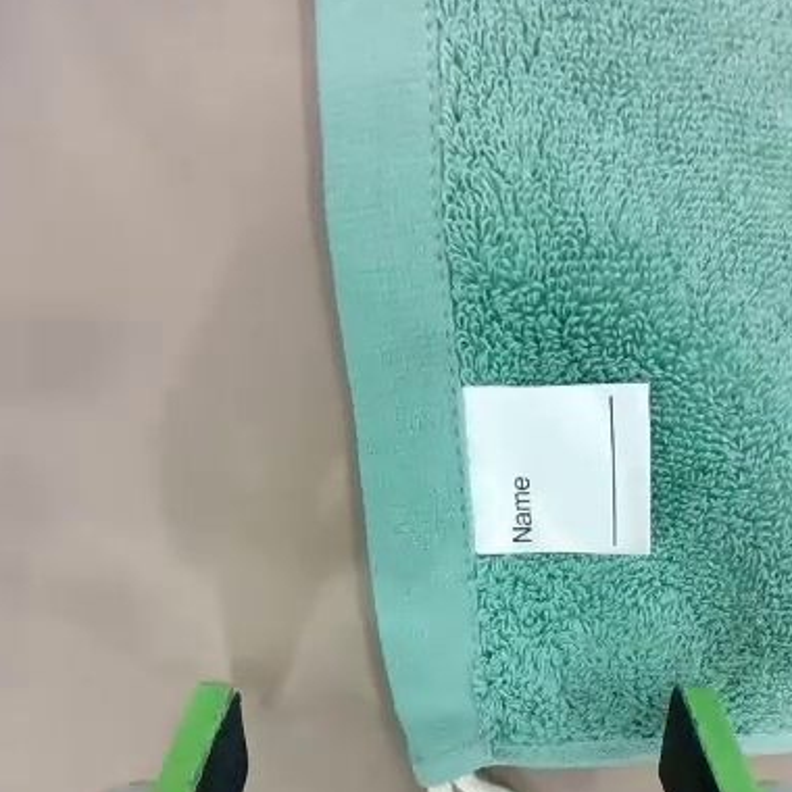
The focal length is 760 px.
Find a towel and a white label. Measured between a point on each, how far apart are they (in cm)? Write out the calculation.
Towel: at (743, 301), depth ≈ 11.7 cm
White label: at (559, 467), depth ≈ 13.0 cm
Offset in the image plane ≈ 4.1 cm
Depth offset = 13.0 − 11.7 = 1.3 cm
Straight-line distance = √(offset in the image plane² + depth offset²) = √(4.1² + 1.3²) = 4.3 cm
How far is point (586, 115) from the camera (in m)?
0.106
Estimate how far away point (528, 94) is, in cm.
10.5
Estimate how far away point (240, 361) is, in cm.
12.3
